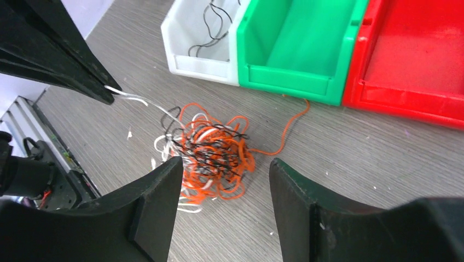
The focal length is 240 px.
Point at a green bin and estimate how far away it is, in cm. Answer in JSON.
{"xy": [297, 34], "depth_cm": 31.8}
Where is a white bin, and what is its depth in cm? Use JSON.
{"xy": [184, 29], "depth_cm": 34.3}
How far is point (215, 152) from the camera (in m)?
0.252
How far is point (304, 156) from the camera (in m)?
0.264
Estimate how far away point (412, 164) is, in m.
0.221
